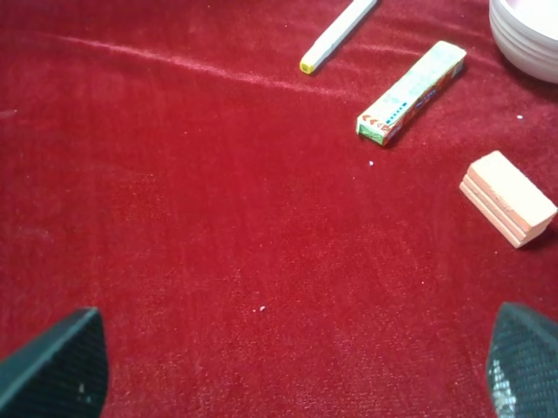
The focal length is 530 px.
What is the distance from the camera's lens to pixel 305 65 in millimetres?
501

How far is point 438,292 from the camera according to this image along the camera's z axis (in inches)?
15.25

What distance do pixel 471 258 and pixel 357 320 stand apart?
0.102m

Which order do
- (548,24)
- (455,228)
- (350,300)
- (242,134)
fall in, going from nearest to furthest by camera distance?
1. (350,300)
2. (455,228)
3. (242,134)
4. (548,24)

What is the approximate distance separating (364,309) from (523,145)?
0.679 feet

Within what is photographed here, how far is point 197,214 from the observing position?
0.426 m

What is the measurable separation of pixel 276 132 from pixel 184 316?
0.595 feet

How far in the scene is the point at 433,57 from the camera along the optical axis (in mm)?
487

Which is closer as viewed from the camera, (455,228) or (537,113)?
(455,228)

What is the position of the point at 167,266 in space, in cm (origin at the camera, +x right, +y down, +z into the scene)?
(-8.4, 4.6, 40.3)

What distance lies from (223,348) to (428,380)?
140 mm

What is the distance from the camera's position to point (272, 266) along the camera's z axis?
1.317 feet

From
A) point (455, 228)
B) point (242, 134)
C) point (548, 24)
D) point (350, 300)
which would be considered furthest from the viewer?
point (548, 24)

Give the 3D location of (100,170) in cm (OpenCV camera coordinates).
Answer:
(-15.0, -3.1, 45.1)

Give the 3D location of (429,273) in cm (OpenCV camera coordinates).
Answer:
(11.2, 5.0, 39.5)

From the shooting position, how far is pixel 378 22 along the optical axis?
540 mm

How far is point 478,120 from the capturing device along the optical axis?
471mm

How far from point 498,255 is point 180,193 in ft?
0.830

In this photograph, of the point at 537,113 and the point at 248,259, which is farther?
the point at 537,113

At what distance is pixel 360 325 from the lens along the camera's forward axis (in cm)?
37.6

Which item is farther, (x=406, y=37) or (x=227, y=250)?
(x=406, y=37)

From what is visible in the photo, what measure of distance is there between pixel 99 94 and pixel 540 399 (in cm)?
47.5

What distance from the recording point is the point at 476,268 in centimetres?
39.7
